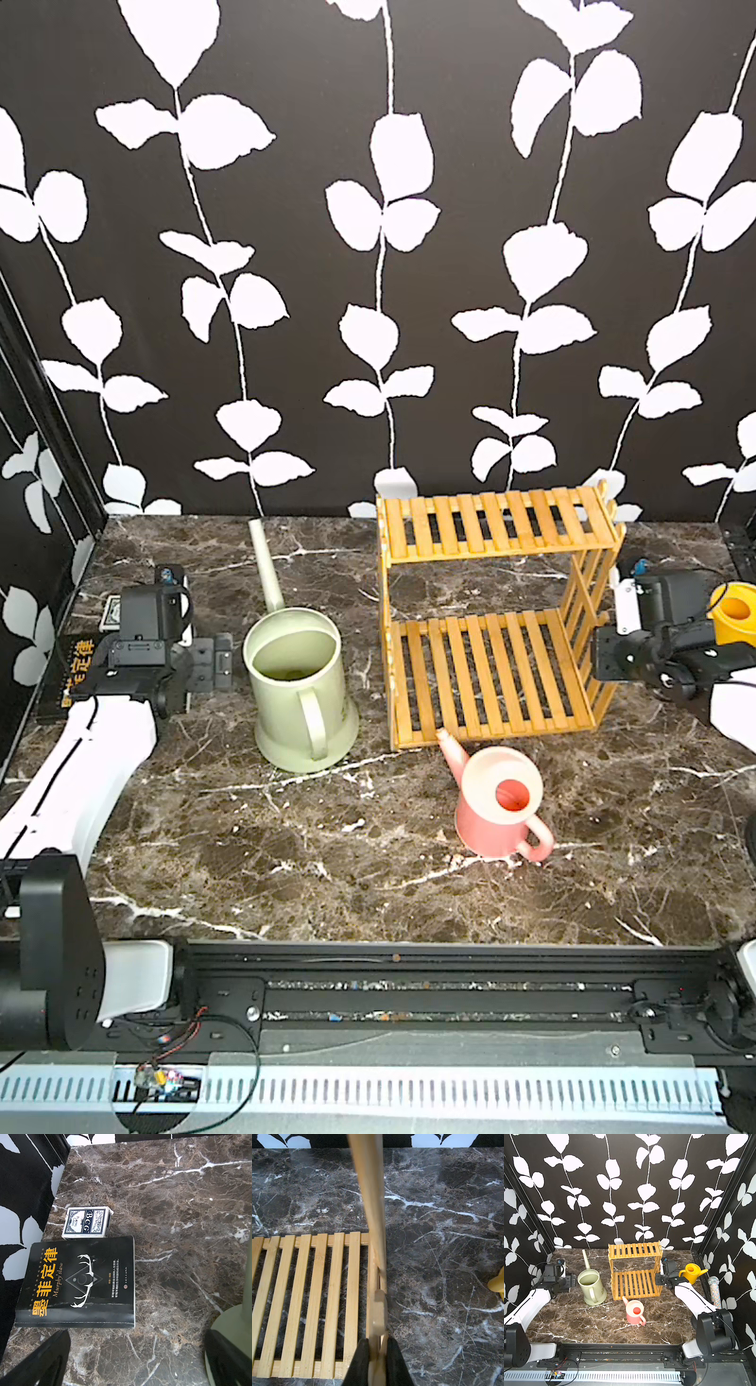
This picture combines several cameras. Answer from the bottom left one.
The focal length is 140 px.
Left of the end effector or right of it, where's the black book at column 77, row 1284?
left
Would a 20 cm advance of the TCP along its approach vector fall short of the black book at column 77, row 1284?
no
